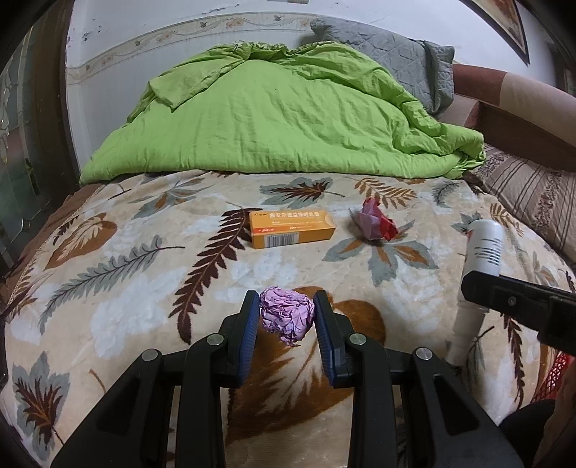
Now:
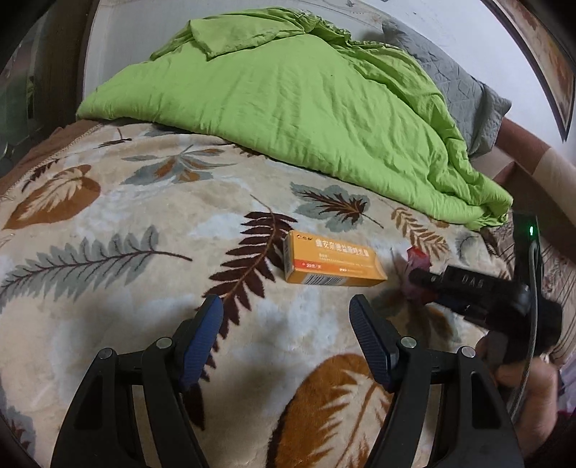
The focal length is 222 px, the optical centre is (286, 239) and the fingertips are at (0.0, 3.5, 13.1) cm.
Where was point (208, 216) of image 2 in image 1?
[194, 221]
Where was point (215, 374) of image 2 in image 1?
[201, 309]
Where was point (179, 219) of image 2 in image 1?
[174, 226]
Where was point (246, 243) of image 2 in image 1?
[223, 231]
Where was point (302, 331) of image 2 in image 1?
[265, 276]
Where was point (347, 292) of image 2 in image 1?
[306, 246]
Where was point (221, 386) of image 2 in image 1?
[204, 315]
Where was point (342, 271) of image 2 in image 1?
[292, 229]
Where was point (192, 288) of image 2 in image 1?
[185, 263]
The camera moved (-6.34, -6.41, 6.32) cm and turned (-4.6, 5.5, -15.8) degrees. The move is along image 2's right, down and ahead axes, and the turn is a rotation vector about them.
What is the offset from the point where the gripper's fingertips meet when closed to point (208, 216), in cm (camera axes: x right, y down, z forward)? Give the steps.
Same point in image 1: (194, 221)
Lens distortion: too large to triangulate
Depth ≈ 21.4 cm
Right of the camera ≈ -8.0 cm
Down from the camera ≈ -2.4 cm
Offset = (right, down, depth) − fingertips = (-8.0, -2.4, 21.4) − (0.0, 3.5, 13.1) = (-8.0, -5.9, 8.3) cm
Is that point where the fingertips would close? no
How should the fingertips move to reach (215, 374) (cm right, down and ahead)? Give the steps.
Same point in image 1: (201, 309)
Lens distortion: too large to triangulate
Depth ≈ 11.8 cm
Right of the camera ≈ -4.6 cm
Down from the camera ≈ 8.7 cm
Offset = (right, down, depth) − fingertips = (-4.6, 8.7, 11.8) − (0.0, 3.5, 13.1) = (-4.6, 5.2, -1.3) cm
Is that point where the fingertips would close? no
